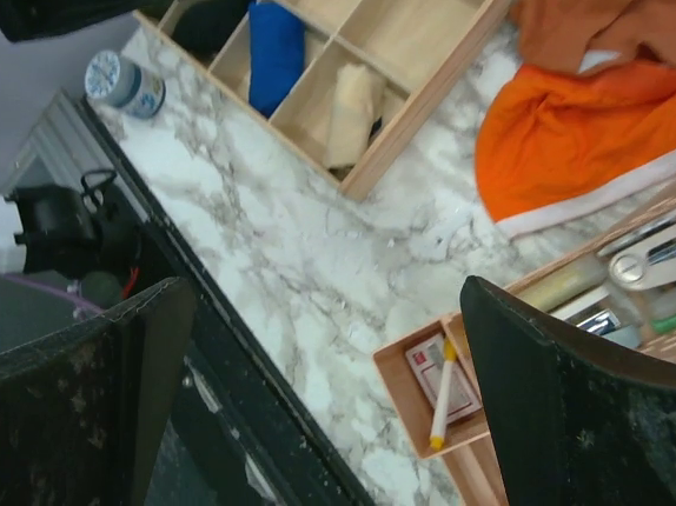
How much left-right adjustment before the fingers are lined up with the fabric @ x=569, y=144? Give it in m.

0.197 to the right

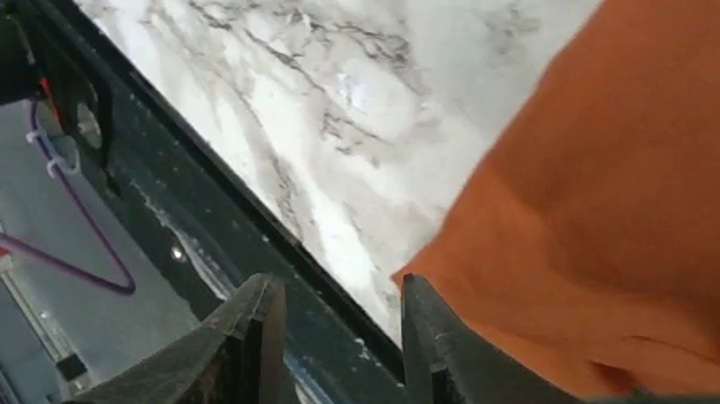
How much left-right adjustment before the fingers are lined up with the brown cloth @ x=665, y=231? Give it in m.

0.072 to the right

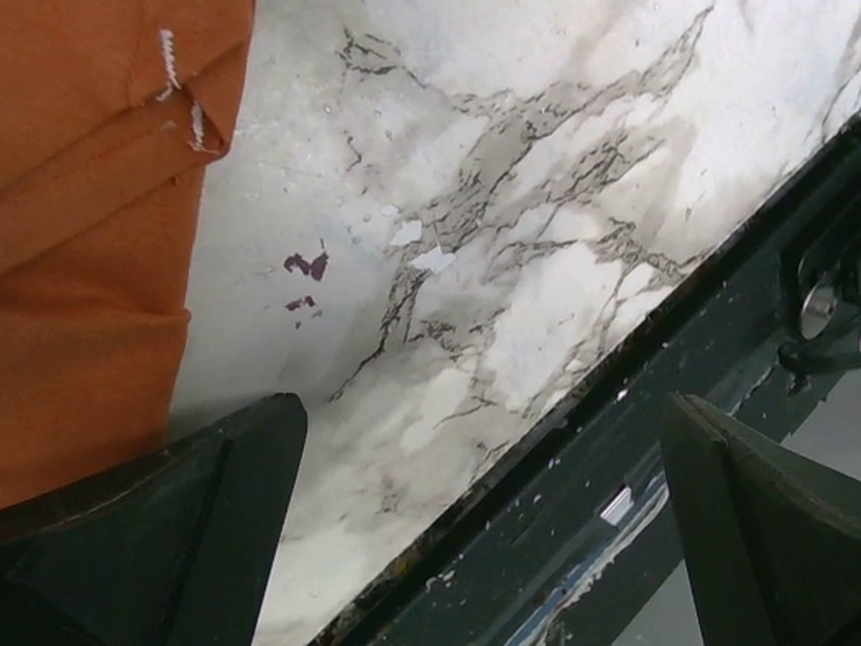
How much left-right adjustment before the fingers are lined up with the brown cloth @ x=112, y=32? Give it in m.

0.053 to the left

